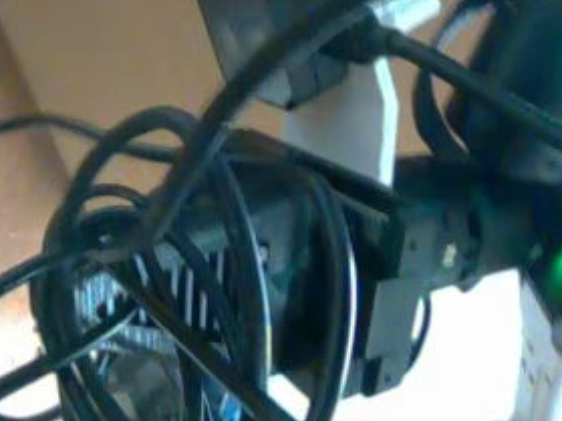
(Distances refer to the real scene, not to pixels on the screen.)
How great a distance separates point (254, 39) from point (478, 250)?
0.374 ft

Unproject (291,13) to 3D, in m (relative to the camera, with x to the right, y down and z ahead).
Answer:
(0.002, -0.055, 0.185)

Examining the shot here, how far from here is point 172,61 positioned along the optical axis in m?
0.87

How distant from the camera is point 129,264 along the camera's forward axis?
0.16 m

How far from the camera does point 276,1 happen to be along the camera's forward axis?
0.597ft

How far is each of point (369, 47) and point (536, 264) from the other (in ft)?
0.43

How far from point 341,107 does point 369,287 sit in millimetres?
57

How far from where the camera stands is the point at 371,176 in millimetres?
205

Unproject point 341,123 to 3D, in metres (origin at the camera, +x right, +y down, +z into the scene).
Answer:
(0.019, -0.027, 0.210)

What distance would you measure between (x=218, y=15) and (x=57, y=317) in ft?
0.34

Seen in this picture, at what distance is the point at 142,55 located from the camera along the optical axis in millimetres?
858

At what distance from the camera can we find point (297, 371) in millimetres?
201

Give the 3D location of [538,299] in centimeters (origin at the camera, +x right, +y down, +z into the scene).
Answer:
(10.9, 3.8, 28.2)

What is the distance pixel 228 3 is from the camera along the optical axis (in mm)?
195

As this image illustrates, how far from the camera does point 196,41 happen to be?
858 millimetres

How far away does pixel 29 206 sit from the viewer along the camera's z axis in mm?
755
